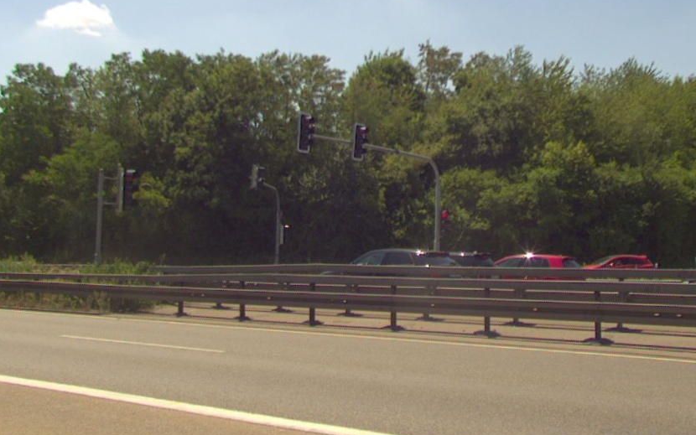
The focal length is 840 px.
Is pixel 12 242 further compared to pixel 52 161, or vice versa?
pixel 52 161

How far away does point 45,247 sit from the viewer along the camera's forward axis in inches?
2412

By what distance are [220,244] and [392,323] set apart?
41.0 meters

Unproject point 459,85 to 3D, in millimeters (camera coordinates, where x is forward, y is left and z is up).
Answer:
(70889, -9404, 10925)

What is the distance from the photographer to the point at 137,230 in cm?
5661

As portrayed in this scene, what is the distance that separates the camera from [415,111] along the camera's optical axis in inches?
2522

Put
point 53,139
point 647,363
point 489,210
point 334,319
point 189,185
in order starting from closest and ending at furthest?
point 647,363 → point 334,319 → point 489,210 → point 189,185 → point 53,139

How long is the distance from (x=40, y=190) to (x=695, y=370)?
2262 inches

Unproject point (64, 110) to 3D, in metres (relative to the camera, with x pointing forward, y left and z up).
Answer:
(70.30, 23.85, 8.76)

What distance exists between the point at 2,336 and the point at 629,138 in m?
53.5

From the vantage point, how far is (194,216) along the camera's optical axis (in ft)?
186

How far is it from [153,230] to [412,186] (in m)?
17.7

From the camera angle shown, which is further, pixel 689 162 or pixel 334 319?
pixel 689 162

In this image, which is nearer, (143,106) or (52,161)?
(143,106)

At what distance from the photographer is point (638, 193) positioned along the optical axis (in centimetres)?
5516

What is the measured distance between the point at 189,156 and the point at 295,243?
374 inches

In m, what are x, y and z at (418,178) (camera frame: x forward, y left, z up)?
(56.88, -4.78, 2.58)

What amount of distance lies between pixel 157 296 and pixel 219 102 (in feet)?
128

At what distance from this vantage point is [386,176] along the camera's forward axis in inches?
2149

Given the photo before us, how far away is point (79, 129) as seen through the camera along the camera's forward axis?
67.2 meters

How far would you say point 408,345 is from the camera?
13.6m

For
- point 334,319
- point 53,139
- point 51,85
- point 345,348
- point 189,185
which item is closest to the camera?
point 345,348

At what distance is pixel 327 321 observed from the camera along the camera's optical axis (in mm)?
17950
